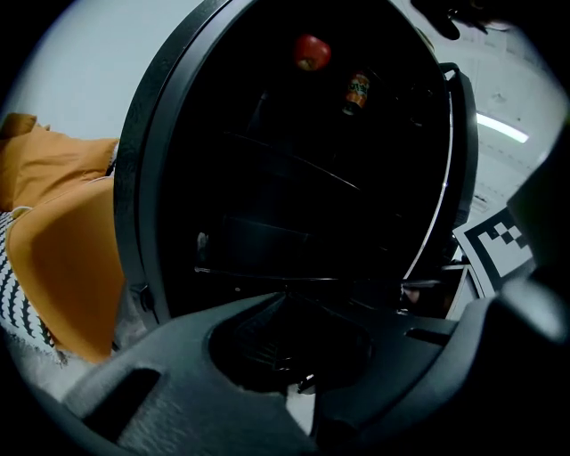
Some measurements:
Please determine how far apart the spot at (280, 231) and the spot at (242, 216) are. Use centimetres.
12.3
Please determine how far apart the spot at (247, 253) and the spot at (258, 218) are. Use centimetres.
11.9
Please determine how far apart the spot at (260, 219) and the spot at (258, 248) are. Use centimetres.
9.5
Please report the distance between the lens and the spot at (258, 223). Use centimetres.
38.1
Range to the spot at (258, 218) in centimetres?
37.5
What's the depth to the spot at (260, 219) in centimetres?
37.7
What's the distance to the spot at (258, 248) from the camera position in centimetres?
41.3
